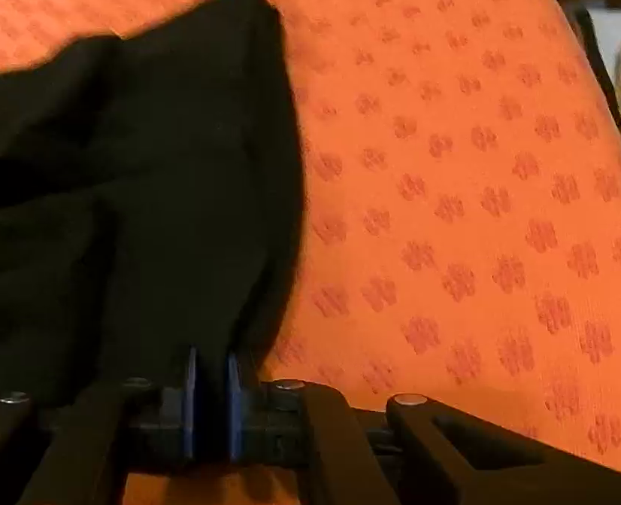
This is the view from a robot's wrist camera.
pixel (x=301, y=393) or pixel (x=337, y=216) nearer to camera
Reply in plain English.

Pixel (x=301, y=393), I think.

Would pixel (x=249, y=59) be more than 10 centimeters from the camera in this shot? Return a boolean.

True

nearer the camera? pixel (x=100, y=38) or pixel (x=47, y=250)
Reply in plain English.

Pixel (x=47, y=250) sits closer.

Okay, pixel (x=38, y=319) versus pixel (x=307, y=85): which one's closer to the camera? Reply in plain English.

Pixel (x=38, y=319) is nearer.

